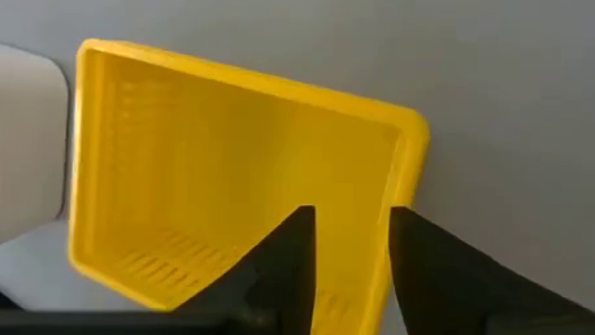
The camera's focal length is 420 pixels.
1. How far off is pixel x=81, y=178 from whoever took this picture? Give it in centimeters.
21.7 centimeters.
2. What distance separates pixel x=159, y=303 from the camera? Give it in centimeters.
Close to 21.6 centimeters.
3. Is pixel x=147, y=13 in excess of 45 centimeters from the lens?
No.
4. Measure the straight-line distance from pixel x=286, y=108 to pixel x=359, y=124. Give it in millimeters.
That's roughly 43 millimeters.
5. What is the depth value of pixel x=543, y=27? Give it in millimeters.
It's roughly 183 millimeters from the lens.
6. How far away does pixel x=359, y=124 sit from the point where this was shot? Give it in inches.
8.8 inches.
